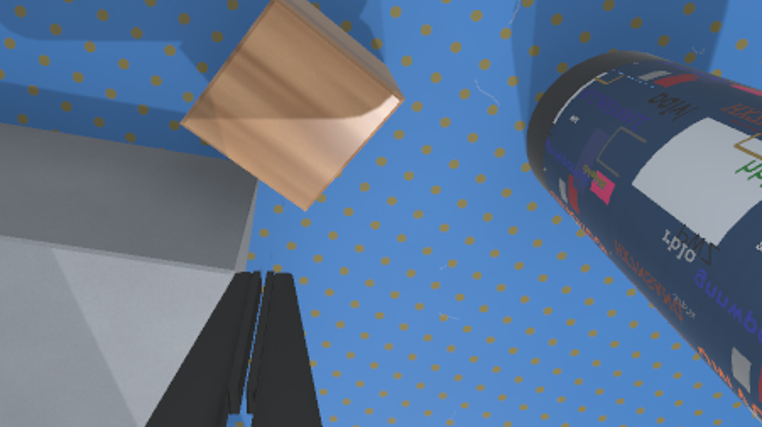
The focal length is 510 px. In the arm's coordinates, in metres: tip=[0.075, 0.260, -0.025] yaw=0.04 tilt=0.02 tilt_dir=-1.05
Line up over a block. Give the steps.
Block: pixel (294, 100)
Where the gripper would land: (283, 166)
Offset right in the picture ≈ 0.004 m
Offset up in the picture ≈ 0.019 m
Picture right, in the arm's axes = (cos(yaw), sin(yaw)) = (cos(0.04), sin(0.04)) = (0.999, 0.040)
Picture up, in the arm's axes = (-sin(yaw), cos(yaw)) = (-0.040, 0.999)
Move = offset right · picture right + offset up · picture up = 0.004 · (0.999, 0.040) + 0.019 · (-0.040, 0.999) = (0.003, 0.019) m
Goal = tip + move = (0.075, 0.260) + (0.003, 0.019) = (0.078, 0.279) m
Distance to move = √(0.003² + 0.019²) = 0.019 m
Lined up before moving (within 0.02 m)? 0.019 < 0.02, so yes
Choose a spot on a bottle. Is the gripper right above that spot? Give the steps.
Bottle: pixel (722, 227)
Where the gripper would land: (283, 166)
Offset right in the picture ≈ 0.084 m
Offset up in the picture ≈ 0.007 m (measured parallel to the ground, though from here the point appears below the landing spot)
Picture right, in the arm's axes = (cos(yaw), sin(yaw)) = (cos(0.04), sin(0.04)) = (0.999, 0.040)
Picture up, in the arm's axes = (-sin(yaw), cos(yaw)) = (-0.040, 0.999)
Move = offset right · picture right + offset up · picture up = 0.084 · (0.999, 0.040) + 0.007 · (-0.040, 0.999) = (0.084, 0.010) m
Goal = tip + move = (0.075, 0.260) + (0.084, 0.010) = (0.159, 0.270) m
Distance to move = √(0.084² + 0.010²) = 0.085 m
Lined up (within 0.02 m)? 0.085 ≥ 0.02, so no
